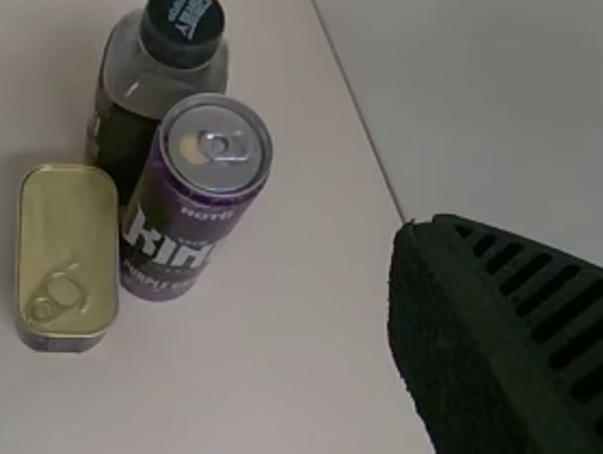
Distance of pixel [225, 269] from the lens?

53.9 centimetres

Does pixel [318, 197] or pixel [515, 50] sit farther from the camera?

pixel [318, 197]

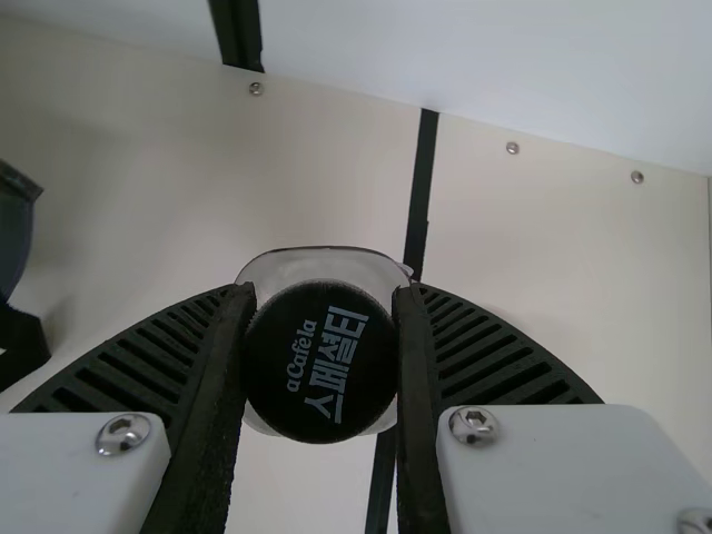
Distance of pixel [45, 33] from the lens?

39.0 centimetres

Does pixel [535, 282] or pixel [3, 295] sit farther from the camera?

pixel [535, 282]

